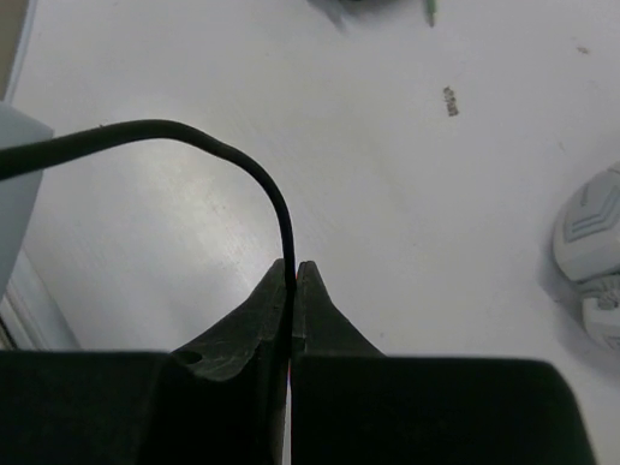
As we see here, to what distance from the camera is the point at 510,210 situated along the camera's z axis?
0.425 meters

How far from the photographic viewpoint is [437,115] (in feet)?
1.446

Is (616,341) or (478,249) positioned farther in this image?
(478,249)

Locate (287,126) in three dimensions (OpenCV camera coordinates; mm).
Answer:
(-20, -95, 421)

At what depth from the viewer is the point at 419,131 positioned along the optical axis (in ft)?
1.426

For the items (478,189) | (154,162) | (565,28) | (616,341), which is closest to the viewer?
(616,341)

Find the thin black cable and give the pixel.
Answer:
(160, 130)

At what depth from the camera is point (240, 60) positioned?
0.431 m

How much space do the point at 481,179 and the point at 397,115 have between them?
0.097m

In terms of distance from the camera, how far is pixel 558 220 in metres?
0.408

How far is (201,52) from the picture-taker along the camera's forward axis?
1.407 ft

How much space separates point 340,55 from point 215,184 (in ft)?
0.572

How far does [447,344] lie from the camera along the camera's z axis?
39.1cm

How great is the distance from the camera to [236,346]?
3.20 inches

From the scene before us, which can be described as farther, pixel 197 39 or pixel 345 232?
pixel 197 39

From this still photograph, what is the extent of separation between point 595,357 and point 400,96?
0.938 feet

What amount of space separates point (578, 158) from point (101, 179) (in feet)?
1.436

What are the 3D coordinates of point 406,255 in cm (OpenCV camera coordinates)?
(8.3, 1.9, 40.5)
